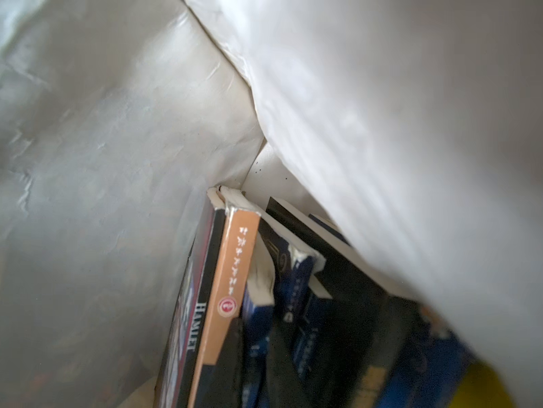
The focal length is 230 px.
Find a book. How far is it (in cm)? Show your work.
Pixel: (256, 322)
Edges: (242, 320), (272, 322)
Apparent size = sqrt((272 - 242)**2 + (322 - 320)**2) = 30 px
Physical size ~ 1.0 cm
Distance from the camera = focal length * physical size / apparent size = 230 * 1.0 / 30 = 7.7 cm
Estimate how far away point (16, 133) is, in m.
0.09
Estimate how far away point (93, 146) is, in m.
0.12
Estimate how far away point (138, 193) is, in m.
0.14
